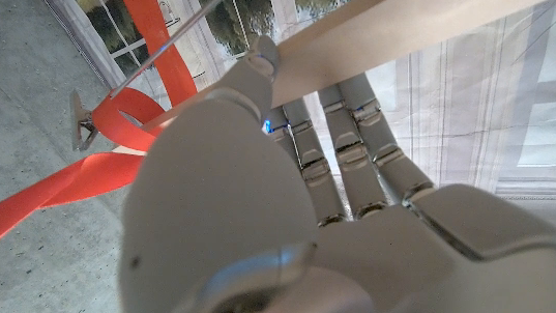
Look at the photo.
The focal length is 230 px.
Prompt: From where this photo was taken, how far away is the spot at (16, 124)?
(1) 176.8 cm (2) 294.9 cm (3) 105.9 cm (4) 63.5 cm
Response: 4

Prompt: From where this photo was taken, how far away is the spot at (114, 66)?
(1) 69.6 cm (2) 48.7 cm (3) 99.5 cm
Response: 1

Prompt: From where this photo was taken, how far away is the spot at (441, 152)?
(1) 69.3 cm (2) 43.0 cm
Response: 2

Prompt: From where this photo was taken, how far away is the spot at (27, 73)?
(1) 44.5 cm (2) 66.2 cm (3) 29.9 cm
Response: 2

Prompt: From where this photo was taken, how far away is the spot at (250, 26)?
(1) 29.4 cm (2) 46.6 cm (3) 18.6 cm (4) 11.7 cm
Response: 2

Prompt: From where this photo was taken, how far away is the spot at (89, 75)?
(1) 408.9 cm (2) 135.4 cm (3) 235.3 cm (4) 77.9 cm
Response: 4

